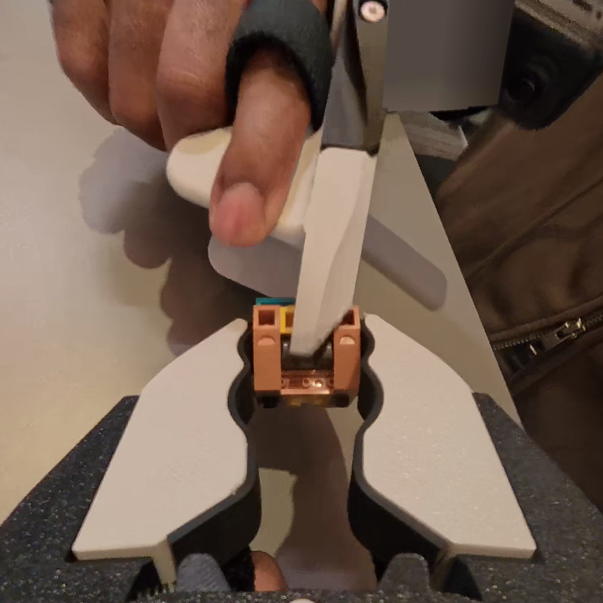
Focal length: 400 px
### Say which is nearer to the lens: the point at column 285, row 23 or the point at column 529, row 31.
The point at column 285, row 23.

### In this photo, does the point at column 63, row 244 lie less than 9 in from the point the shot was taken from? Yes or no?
Yes.

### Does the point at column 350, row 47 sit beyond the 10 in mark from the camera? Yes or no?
No.

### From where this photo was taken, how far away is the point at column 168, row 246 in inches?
8.0 in.

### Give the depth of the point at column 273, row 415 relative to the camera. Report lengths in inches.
6.9 in.

